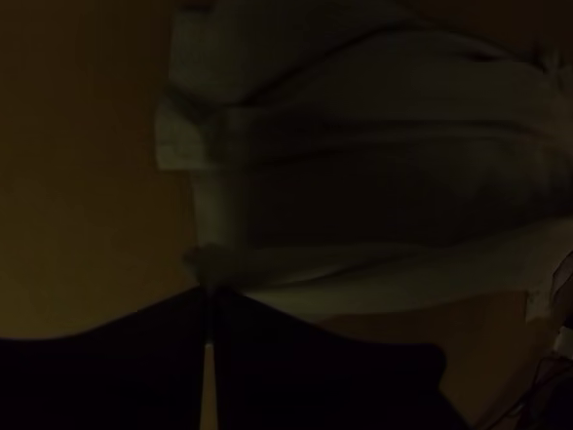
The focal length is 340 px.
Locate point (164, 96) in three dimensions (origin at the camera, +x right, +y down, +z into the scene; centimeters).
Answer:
(-6.8, -6.9, 17.6)

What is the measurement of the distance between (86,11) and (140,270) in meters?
0.169

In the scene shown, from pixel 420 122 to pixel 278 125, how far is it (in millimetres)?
106

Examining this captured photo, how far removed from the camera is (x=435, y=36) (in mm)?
214

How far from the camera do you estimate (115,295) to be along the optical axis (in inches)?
7.17

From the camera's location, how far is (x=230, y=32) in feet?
0.554

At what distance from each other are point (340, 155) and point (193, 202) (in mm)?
93

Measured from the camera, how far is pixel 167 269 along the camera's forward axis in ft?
0.628

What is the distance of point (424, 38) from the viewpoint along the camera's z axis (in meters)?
0.210

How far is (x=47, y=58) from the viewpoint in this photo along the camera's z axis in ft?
0.488

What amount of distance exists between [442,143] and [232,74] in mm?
158

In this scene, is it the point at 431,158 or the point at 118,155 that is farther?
the point at 431,158

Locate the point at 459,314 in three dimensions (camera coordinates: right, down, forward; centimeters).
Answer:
(17.7, 9.7, 29.5)

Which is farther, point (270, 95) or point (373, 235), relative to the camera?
point (373, 235)

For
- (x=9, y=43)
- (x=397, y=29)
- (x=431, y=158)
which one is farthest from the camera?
(x=431, y=158)

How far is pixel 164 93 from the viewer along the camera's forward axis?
0.176 m

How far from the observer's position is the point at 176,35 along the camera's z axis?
0.169m

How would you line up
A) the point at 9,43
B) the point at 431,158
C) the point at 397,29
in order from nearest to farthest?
1. the point at 9,43
2. the point at 397,29
3. the point at 431,158

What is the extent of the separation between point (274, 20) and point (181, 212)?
0.407 ft

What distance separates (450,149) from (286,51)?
143 millimetres

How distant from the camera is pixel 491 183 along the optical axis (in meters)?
0.247

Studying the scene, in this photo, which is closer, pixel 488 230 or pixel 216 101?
pixel 216 101

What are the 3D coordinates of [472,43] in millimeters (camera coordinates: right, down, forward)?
(169, -140, 230)
